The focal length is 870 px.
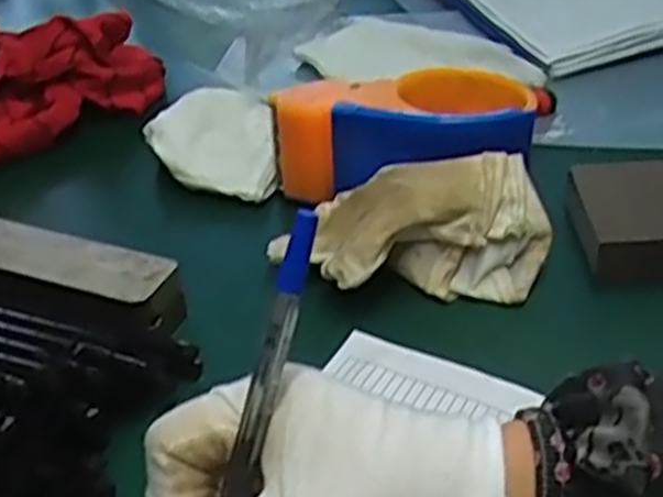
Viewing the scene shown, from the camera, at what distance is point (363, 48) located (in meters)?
0.657

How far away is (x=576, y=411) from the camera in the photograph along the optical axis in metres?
0.267

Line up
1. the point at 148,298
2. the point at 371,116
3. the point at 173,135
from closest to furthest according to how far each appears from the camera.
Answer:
the point at 148,298 < the point at 371,116 < the point at 173,135

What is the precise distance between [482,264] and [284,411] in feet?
0.572

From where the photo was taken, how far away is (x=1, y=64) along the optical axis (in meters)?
0.563

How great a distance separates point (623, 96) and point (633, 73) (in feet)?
0.129

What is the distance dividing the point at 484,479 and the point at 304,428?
55 millimetres

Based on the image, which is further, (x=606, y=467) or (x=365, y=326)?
(x=365, y=326)

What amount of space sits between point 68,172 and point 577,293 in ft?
1.158

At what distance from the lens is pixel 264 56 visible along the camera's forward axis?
2.210 ft

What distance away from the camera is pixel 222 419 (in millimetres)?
266

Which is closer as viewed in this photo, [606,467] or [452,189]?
[606,467]

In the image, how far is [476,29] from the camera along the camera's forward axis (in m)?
0.657

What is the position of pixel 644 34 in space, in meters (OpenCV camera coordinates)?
(0.225, -0.154, 0.616)

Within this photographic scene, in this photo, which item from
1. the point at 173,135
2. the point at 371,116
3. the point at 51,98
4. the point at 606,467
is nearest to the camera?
the point at 606,467

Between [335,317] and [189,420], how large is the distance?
134mm

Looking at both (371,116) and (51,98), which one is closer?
(371,116)

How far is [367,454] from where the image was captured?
25.9 cm

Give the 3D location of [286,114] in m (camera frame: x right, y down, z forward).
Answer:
(-0.023, -0.069, 0.454)

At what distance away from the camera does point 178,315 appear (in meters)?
0.399

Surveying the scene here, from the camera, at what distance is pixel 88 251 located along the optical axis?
0.409 m

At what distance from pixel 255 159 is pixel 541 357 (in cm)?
20.7

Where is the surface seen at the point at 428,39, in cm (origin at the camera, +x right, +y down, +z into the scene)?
(7.0, -15.2, 62.9)
